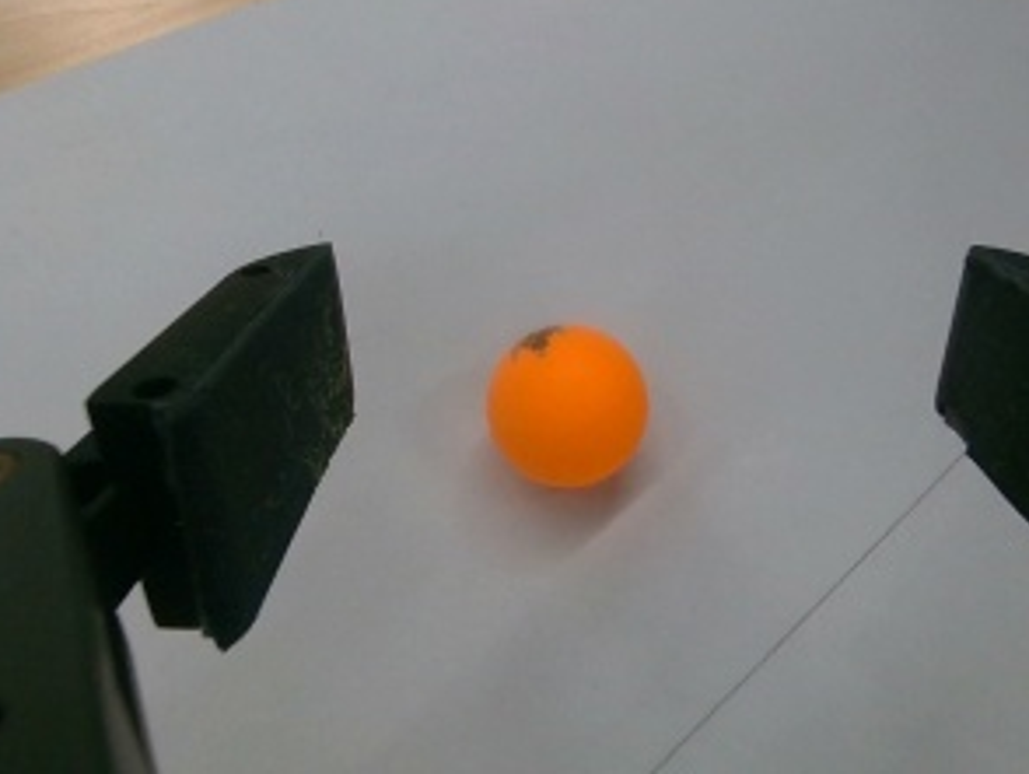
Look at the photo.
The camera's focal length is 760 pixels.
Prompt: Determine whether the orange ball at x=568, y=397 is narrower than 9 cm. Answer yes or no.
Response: yes

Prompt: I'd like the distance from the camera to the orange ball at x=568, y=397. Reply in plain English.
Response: The orange ball at x=568, y=397 lies at roughly 17.2 cm from the camera.

